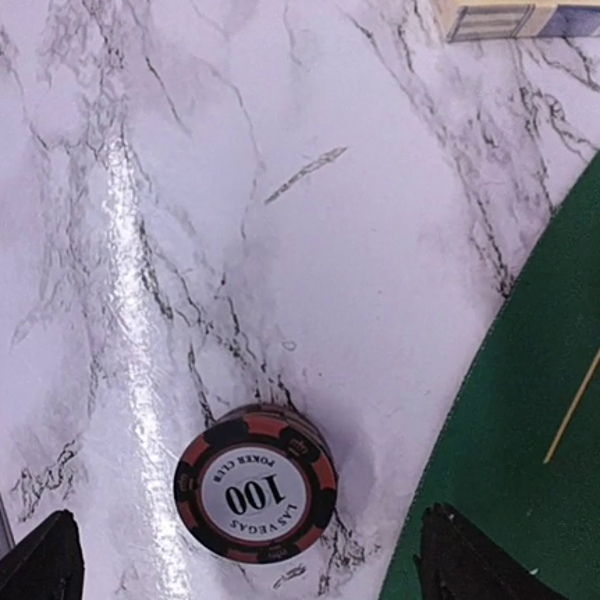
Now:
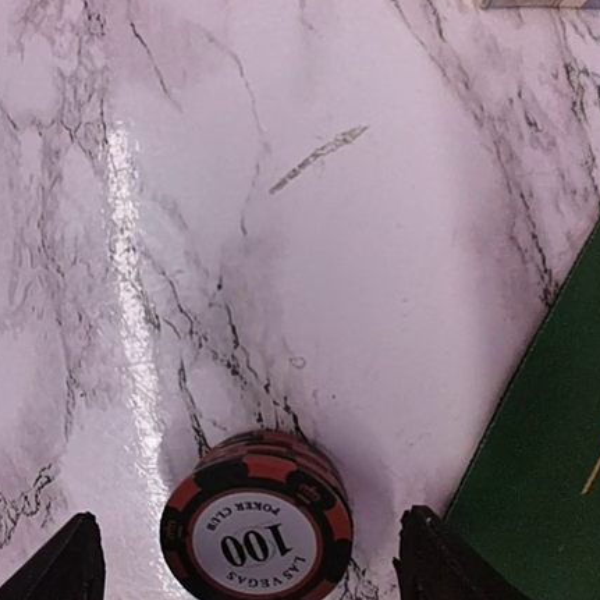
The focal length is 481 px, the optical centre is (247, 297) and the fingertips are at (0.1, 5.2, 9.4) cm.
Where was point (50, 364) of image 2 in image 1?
[76, 350]
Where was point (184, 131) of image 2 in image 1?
[193, 152]
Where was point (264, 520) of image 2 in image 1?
[261, 472]
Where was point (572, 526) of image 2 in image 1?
[538, 492]
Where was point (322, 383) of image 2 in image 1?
[310, 363]
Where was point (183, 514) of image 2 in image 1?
[193, 468]
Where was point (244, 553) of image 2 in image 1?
[245, 502]
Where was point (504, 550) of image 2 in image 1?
[477, 513]
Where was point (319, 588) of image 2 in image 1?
[309, 534]
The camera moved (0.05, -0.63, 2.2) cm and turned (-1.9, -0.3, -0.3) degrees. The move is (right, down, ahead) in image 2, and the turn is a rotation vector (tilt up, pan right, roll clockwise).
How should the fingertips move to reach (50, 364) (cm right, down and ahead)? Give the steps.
In image 1: (76, 350)
Lens distortion: large, but it has little effect on this depth
Corrected for the turn = (76, 350) rotated by (1.9, 0.3, 0.3) degrees = (79, 333)
Shift in y = 333 - 364 = -31 px
Pixels from centre = 333 - 297 = 36 px
Depth = (focal length * move down - pixels from centre * move ahead) / shift = (481 * (-0.63) - 36 * 2.2) / (-31) = (-303.03 - 79.2) / (-31) = -382.23 / (-31) = 12.3 cm
Right of the camera ~ -5.4 cm
Down from the camera ~ 1.8 cm
From the fingertips = (right, down, depth) - fingertips = (-5.4, 1.8, 12.3) - (0.1, 5.2, 9.4) = (-5.5, -3.4, 2.9) cm
Would closing now pinch that exact spot? no
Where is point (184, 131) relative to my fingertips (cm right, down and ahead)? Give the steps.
In image 1: (193, 152)
Lens distortion: small
Corrected for the turn = (193, 152) rotated by (1.9, 0.3, 0.3) degrees = (196, 134)
Shift in x = 196 - 184 = 12 px
Pixels from centre = 196 - 247 = -51 px
Depth = (focal length * move right - pixels from centre * move ahead) / shift = (481 * 0.05 - (-51) * 2.2) / 12 = (24.05 - (-112.2)) / 12 = 136.25 / 12 = 11.4 cm
Right of the camera ~ -1.6 cm
Down from the camera ~ -4.1 cm
From the fingertips = (right, down, depth) - fingertips = (-1.6, -4.1, 11.4) - (0.1, 5.2, 9.4) = (-1.7, -9.3, 2.0) cm
Would closing now pinch that exact spot? no
